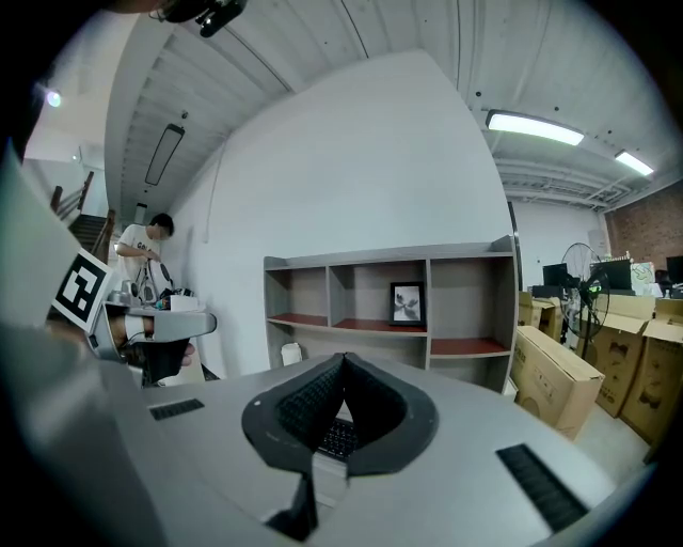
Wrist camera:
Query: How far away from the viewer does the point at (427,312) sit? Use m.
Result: 0.416 m
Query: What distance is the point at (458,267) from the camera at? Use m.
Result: 0.480 m
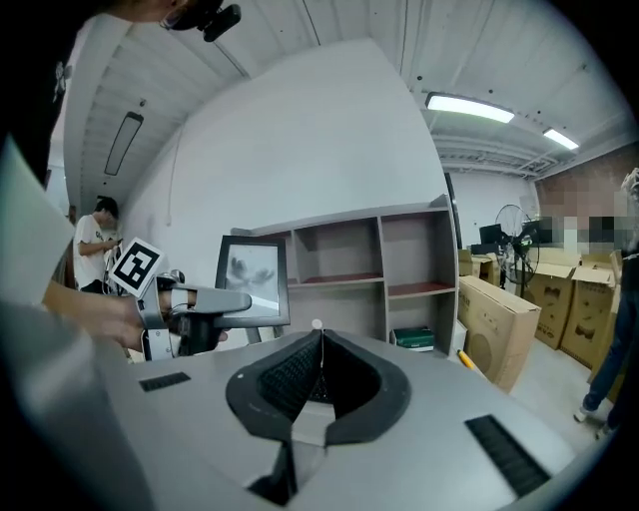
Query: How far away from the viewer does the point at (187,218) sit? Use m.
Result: 0.918 m
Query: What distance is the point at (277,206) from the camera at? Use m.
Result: 0.705 m
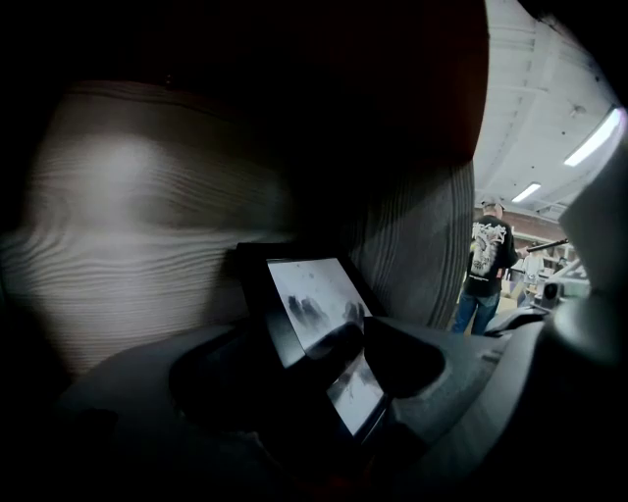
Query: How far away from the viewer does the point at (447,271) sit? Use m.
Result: 0.095 m
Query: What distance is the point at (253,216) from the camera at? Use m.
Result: 0.101 m
